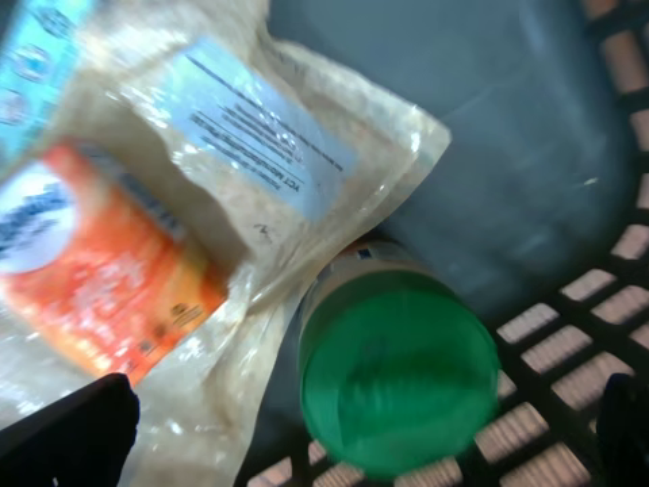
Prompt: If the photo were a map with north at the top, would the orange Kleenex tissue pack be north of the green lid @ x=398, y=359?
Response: Yes

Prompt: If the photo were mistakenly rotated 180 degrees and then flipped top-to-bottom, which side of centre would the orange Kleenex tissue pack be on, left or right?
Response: Right

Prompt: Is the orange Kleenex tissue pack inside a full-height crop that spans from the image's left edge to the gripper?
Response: Yes

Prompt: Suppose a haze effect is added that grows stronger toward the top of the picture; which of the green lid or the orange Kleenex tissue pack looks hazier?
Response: The orange Kleenex tissue pack

